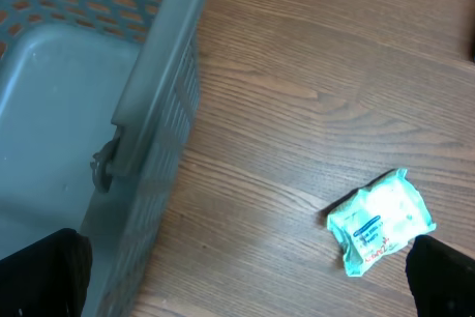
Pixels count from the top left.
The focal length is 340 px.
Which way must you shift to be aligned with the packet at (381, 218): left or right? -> For the packet at (381, 218), it's right.
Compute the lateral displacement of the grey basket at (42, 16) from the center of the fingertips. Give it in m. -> Around 0.234 m to the left.
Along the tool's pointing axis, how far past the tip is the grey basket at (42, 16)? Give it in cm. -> Roughly 33.4 cm.
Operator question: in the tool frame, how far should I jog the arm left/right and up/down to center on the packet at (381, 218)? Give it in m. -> Go 0.149 m to the right and 0.174 m down.
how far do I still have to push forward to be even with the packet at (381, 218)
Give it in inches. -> Still 8.6 in.
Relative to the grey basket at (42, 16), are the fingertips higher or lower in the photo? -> The fingertips are lower in the photo.
